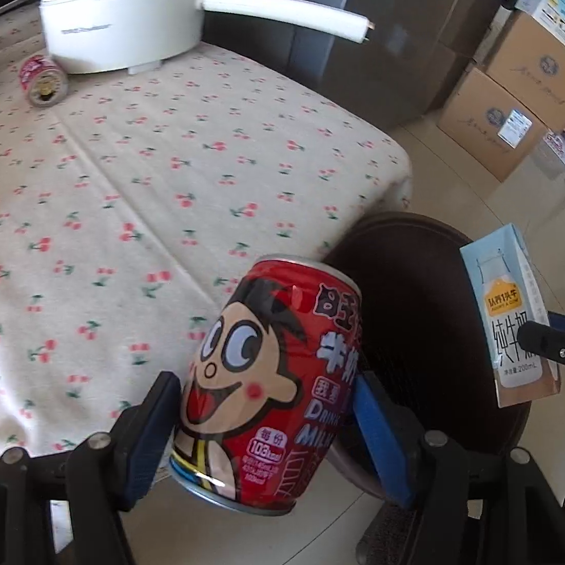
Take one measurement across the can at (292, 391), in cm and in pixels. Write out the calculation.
Actual size ≈ 5.4 cm
Edge pixels: (194, 359), (346, 409)
Size in pixels = √((346 − 194)² + (409 − 359)²) = 160 px
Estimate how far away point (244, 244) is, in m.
0.189
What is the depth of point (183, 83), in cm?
27.8
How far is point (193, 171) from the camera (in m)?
0.213
